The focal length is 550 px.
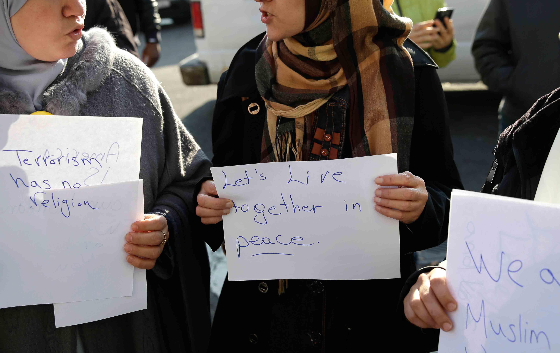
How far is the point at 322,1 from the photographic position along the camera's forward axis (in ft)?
5.48

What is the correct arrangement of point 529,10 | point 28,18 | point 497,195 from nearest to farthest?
point 497,195, point 28,18, point 529,10

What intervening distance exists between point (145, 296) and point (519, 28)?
101 inches

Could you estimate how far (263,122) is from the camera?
1.76 meters

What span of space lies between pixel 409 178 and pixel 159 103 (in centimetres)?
82

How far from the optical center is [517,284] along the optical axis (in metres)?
1.05

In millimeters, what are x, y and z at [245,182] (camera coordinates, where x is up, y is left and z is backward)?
(-15, 97, -1523)

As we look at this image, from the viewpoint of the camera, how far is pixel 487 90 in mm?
6863

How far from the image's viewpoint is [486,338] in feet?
3.59

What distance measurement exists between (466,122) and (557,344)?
5233mm

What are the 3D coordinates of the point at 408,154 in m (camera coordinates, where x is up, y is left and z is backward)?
(0.06, -0.38, -1.61)

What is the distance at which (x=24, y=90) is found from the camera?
151 cm

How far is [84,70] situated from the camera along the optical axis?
1.58 m

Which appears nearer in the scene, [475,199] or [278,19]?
[475,199]

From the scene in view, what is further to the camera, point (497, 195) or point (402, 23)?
point (402, 23)

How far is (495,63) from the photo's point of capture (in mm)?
3204

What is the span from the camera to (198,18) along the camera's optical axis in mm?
5462

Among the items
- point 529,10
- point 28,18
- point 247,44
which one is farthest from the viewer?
point 529,10

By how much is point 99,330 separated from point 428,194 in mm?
1012

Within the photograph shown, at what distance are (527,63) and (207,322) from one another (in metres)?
2.29

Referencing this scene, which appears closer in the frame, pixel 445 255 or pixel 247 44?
pixel 247 44

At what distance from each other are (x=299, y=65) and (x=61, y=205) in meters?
0.81

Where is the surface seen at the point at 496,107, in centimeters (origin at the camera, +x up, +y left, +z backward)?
(80, -252, -633)
